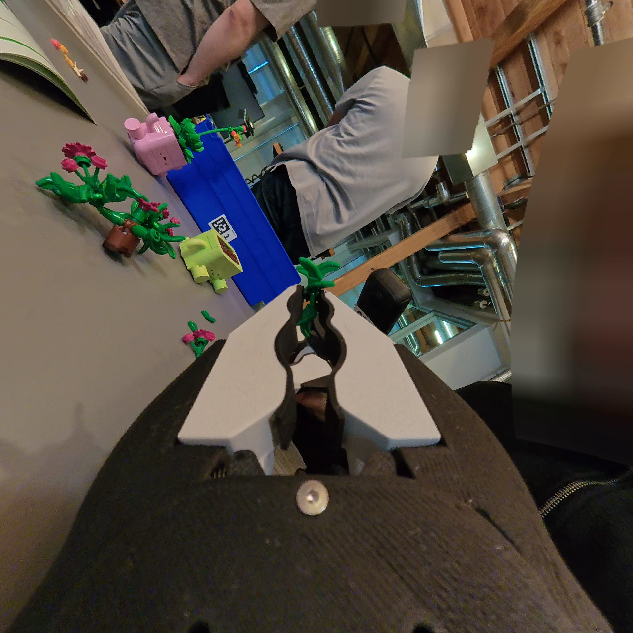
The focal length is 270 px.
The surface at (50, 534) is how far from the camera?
74 mm
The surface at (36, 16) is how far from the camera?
268 mm
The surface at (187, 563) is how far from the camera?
42 mm
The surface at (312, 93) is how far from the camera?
4860 mm
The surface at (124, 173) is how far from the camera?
264 mm
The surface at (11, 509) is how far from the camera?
70 mm
